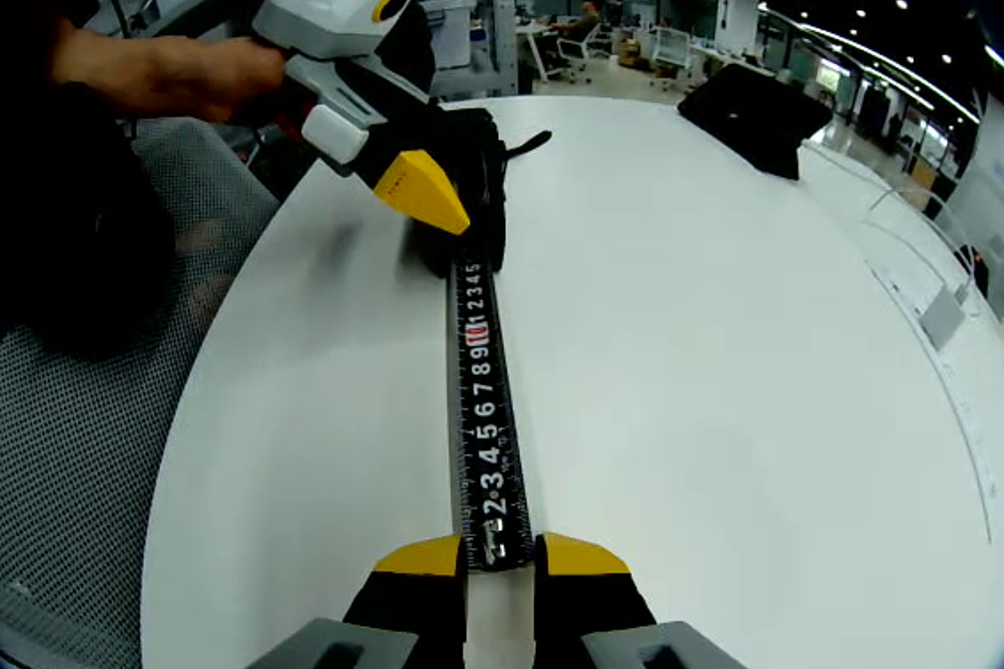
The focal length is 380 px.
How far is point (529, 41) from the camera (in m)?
2.722
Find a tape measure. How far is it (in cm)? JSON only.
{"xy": [495, 533], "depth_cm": 11.1}
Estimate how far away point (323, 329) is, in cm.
19.9
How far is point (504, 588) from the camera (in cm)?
11.8
